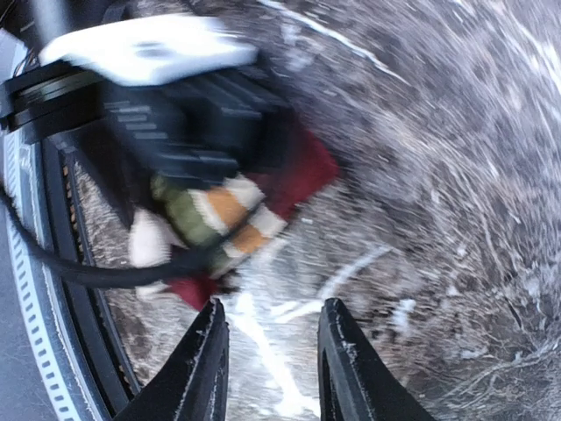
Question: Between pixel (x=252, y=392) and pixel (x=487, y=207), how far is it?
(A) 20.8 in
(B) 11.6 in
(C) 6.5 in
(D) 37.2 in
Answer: (C) 6.5 in

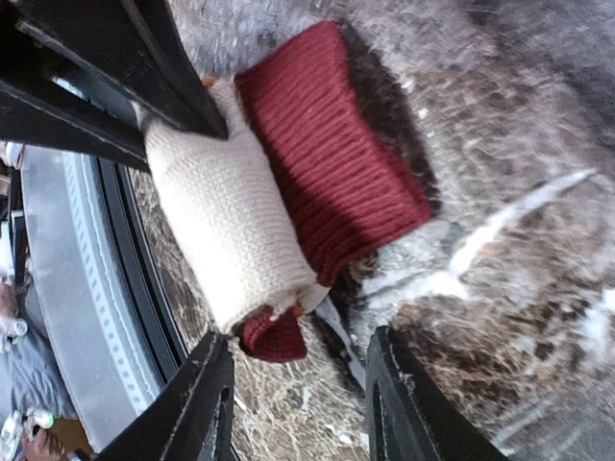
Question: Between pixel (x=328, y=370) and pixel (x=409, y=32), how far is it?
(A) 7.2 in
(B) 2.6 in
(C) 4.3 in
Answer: (C) 4.3 in

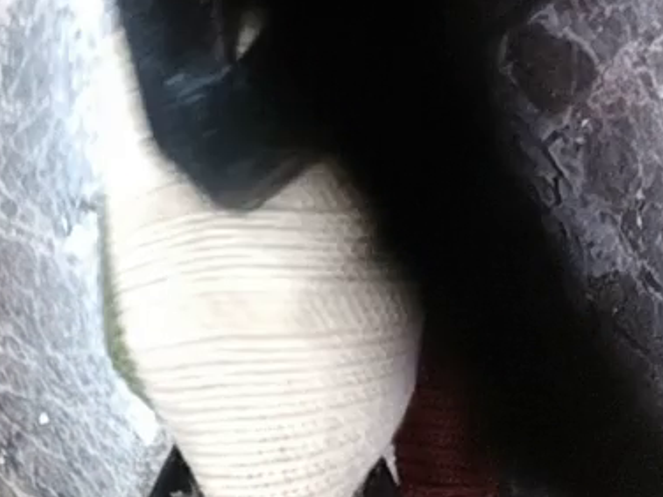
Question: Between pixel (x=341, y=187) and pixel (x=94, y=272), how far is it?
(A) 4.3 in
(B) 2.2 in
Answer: (B) 2.2 in

